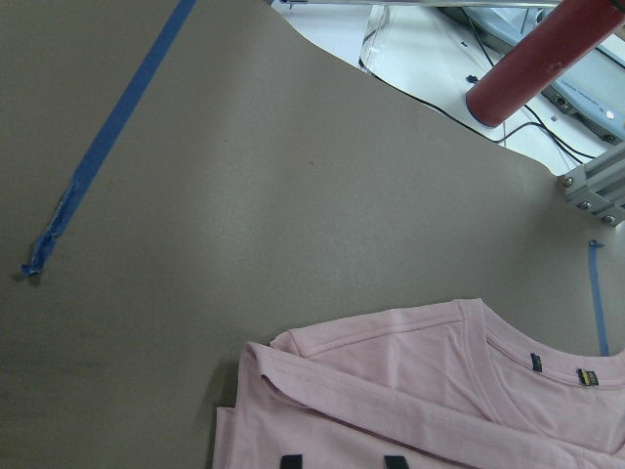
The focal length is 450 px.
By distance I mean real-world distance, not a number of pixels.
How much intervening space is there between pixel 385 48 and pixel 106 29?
39.6 centimetres

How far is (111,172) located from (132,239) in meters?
0.042

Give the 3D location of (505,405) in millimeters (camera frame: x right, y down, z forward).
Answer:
(127, 111, 299)

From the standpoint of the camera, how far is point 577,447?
1.013ft

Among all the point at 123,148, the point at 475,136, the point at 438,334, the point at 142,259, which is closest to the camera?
the point at 142,259

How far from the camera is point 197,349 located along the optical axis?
0.232m

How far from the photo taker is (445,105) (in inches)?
23.66

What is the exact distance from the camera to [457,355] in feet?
0.982

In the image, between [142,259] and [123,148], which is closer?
[142,259]

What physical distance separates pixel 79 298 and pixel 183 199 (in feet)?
0.255

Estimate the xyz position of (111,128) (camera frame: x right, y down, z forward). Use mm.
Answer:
(-117, -63, 263)

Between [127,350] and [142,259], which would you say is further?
[142,259]

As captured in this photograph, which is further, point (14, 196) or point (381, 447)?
point (381, 447)

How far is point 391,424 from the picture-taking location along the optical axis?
0.845ft

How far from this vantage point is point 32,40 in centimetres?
26.6

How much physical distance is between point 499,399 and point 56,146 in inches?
12.18

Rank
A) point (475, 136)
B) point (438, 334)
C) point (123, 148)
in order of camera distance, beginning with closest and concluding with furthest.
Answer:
point (123, 148)
point (438, 334)
point (475, 136)

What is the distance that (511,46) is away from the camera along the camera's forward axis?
0.702 metres

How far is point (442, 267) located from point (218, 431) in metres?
0.191

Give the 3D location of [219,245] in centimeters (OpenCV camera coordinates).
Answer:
(-5.4, 0.5, 26.1)

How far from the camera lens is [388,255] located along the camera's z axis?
312 mm

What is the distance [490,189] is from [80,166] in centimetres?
31.4

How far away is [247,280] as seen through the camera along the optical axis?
25.9cm
